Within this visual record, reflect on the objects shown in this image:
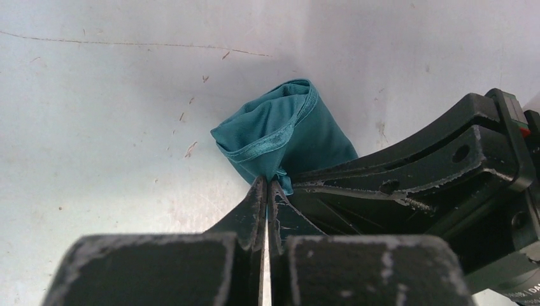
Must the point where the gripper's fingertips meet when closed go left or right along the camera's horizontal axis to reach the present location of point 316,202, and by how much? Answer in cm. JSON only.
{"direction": "right", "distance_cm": 2.8}

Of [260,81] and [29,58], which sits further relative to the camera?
[260,81]

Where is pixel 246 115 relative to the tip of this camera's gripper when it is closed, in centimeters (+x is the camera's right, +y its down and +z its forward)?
(-1.3, -4.0, 0.6)

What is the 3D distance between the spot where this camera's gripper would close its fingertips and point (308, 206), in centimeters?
3.1

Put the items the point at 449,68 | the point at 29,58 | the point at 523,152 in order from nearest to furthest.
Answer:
the point at 523,152
the point at 29,58
the point at 449,68

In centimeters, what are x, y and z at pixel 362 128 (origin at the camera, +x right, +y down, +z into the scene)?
(7.3, -2.1, 21.8)

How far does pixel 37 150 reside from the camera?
13.7cm

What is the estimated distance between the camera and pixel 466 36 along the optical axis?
0.251 metres

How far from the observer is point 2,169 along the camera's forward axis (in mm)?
133

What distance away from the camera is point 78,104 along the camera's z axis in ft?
0.462

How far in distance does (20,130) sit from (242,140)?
0.109m

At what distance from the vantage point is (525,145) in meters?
0.098

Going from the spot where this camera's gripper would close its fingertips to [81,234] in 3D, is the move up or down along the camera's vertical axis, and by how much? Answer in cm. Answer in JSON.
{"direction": "down", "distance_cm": 2.7}

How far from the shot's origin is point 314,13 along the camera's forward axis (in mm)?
186

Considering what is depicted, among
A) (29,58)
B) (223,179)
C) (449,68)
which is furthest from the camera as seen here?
(449,68)

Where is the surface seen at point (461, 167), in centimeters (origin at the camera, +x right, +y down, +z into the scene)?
(7.0, 0.5, 10.1)

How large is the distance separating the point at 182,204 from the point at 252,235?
0.353 ft

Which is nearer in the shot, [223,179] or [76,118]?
[76,118]

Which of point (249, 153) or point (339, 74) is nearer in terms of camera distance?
point (249, 153)

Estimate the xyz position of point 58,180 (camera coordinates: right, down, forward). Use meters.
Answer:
(-0.111, 0.014, 0.142)

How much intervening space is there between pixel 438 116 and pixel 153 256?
0.920 ft

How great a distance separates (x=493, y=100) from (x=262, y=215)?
11.5 centimetres

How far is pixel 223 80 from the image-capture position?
0.554 ft

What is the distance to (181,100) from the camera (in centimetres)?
16.1

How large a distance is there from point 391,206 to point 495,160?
0.162ft

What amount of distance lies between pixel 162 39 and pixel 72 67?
4.7 cm

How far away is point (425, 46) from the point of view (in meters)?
0.232
